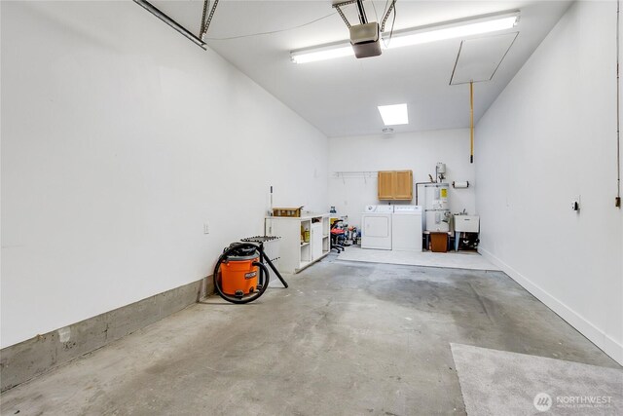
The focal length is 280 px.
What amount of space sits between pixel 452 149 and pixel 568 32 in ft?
15.3

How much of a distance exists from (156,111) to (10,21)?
1.07 metres

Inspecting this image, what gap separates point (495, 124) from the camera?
5.09 metres

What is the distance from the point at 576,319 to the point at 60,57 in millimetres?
4724

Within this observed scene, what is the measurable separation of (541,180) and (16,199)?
479 centimetres

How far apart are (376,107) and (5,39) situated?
510 cm

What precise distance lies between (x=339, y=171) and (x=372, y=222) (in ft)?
6.47

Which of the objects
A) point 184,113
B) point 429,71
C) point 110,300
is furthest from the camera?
point 429,71

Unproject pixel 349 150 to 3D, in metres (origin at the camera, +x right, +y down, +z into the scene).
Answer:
(1.12, -1.67, 8.09)

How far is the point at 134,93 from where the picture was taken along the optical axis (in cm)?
252

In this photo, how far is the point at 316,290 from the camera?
145 inches

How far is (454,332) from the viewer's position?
2.47 m

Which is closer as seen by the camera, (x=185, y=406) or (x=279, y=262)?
(x=185, y=406)

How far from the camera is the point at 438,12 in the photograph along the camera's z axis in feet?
9.05

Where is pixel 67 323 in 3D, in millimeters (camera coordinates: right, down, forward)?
(-1754, 833, 2002)

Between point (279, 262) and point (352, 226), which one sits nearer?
point (279, 262)

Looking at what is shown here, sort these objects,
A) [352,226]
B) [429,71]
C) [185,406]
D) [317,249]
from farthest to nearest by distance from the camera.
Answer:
1. [352,226]
2. [317,249]
3. [429,71]
4. [185,406]

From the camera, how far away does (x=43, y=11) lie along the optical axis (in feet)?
6.22

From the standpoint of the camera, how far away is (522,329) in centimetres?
252

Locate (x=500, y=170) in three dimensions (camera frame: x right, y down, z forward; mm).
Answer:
(3298, -644, 4848)

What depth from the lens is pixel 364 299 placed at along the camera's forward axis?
333 centimetres

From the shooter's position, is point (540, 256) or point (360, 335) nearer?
point (360, 335)

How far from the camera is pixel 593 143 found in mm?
2303
